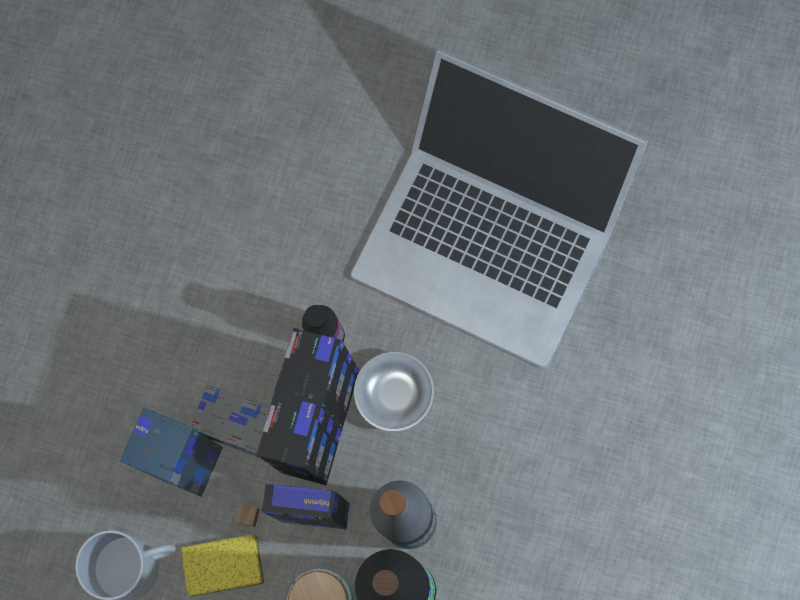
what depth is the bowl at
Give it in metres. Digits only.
2.26
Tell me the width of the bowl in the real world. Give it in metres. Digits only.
0.11
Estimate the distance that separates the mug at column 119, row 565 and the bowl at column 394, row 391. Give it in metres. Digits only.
0.45
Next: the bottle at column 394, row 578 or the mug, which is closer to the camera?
bottle
